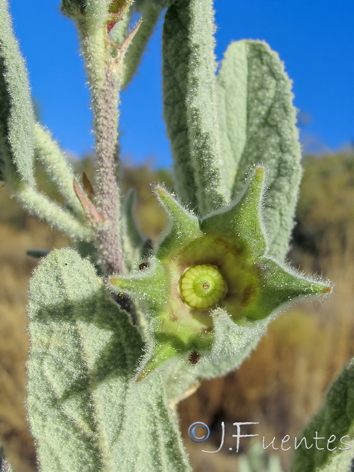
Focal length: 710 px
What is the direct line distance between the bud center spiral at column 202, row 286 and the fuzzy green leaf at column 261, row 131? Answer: 0.030 m
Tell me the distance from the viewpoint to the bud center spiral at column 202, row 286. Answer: 0.077 m
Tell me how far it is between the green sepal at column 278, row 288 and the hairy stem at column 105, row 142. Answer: 0.027 m
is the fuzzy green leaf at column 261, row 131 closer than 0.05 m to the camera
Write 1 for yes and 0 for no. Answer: 0
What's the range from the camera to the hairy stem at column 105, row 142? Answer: 0.082 m
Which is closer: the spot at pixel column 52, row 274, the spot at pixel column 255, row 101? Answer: the spot at pixel column 52, row 274
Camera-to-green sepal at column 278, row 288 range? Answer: 0.070 m
